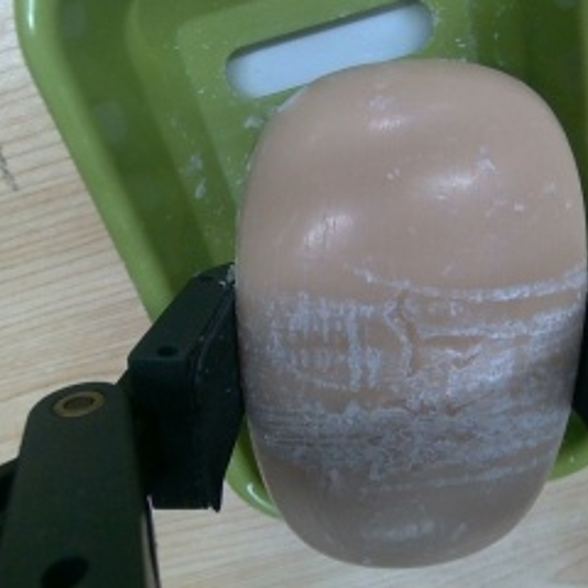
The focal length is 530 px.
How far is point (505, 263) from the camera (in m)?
0.07
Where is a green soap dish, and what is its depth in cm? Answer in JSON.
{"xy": [126, 57], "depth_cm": 9.8}
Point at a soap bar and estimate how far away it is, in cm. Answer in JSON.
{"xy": [412, 241], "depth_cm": 6.4}
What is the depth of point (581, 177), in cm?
9.7
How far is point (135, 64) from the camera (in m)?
0.10
